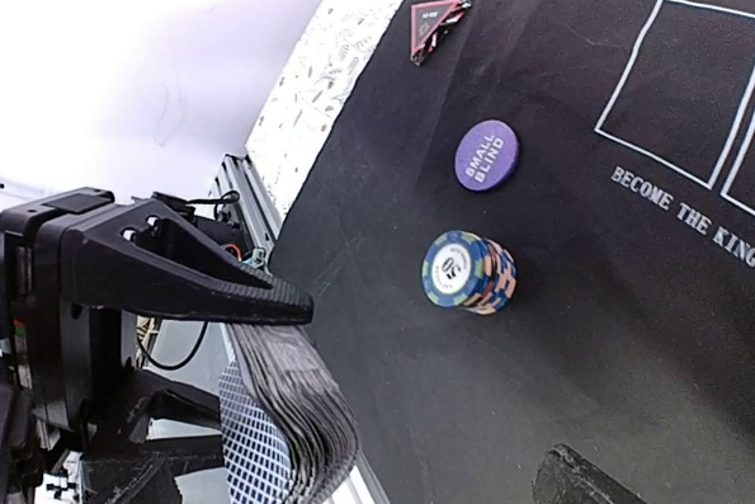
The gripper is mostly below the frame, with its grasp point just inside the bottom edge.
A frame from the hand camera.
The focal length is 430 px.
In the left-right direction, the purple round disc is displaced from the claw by 8.4 cm to the right.
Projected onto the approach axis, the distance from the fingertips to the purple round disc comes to 19.3 cm.
